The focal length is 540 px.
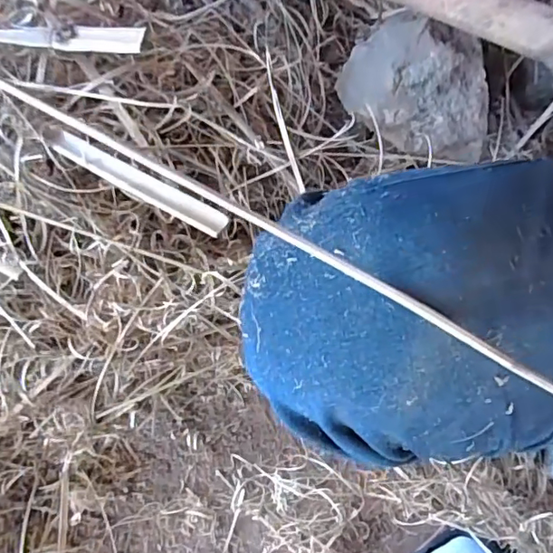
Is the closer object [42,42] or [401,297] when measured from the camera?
[401,297]

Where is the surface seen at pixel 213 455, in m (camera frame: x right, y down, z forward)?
(-0.075, 0.214, 0.619)

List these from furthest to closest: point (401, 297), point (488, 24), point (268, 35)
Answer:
point (268, 35) > point (488, 24) > point (401, 297)

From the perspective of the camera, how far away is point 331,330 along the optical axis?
0.204m

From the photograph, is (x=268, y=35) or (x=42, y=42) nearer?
(x=42, y=42)

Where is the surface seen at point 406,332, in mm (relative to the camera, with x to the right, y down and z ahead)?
(50, 22, 199)

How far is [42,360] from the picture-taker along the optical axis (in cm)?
55.3

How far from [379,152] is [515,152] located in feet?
0.586

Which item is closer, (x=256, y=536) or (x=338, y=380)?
(x=338, y=380)

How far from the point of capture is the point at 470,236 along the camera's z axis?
218 mm

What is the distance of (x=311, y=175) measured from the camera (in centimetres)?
67.4

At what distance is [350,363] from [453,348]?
41 millimetres

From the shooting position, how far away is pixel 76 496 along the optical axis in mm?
584

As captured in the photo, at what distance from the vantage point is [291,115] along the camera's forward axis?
67.9cm

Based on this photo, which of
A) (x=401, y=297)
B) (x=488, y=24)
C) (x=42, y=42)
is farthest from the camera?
(x=42, y=42)

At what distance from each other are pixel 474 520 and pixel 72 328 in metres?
0.458

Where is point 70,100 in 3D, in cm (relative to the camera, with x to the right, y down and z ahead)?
(-20.8, -17.5, 58.2)

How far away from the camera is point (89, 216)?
558 mm

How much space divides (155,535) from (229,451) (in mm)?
126

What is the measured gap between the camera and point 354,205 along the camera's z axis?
0.229 m

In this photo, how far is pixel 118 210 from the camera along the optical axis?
0.576 meters

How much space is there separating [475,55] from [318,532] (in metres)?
0.560

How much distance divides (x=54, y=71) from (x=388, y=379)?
558 millimetres
